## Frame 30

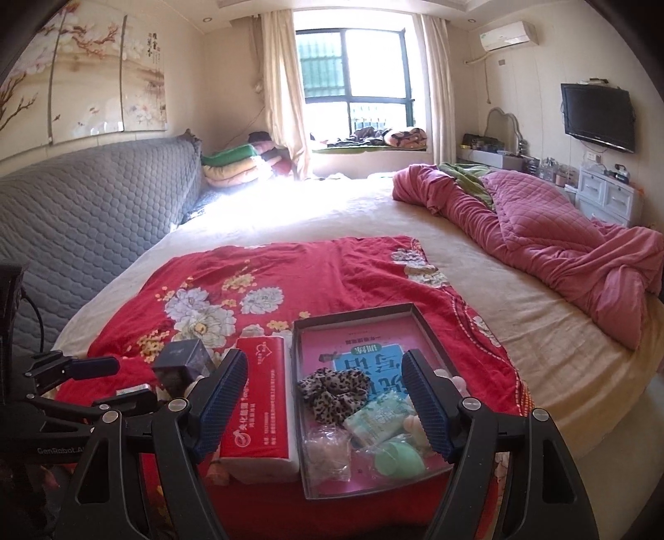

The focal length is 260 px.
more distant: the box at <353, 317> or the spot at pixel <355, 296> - The spot at pixel <355, 296>.
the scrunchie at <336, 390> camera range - 0.32 m.
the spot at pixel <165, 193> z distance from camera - 1.21 m.
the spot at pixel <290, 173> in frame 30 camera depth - 2.45 m.
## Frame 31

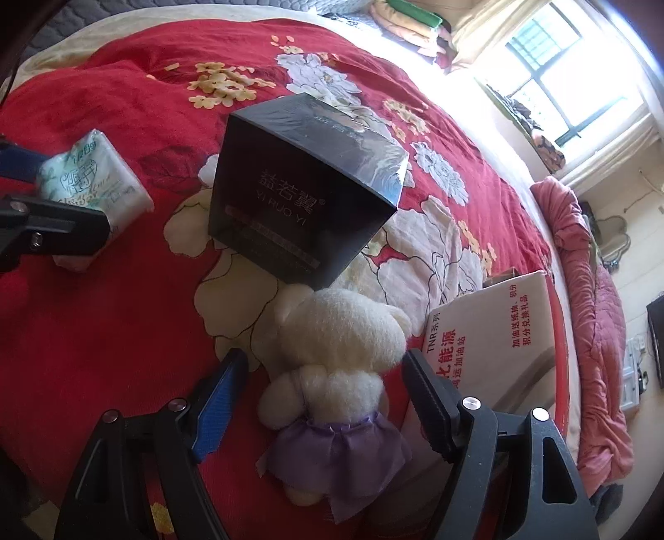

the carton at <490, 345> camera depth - 0.10 m.
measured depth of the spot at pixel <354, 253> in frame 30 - 0.71 m.
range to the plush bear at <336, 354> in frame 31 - 0.09 m.
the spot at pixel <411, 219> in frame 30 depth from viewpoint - 0.97 m.
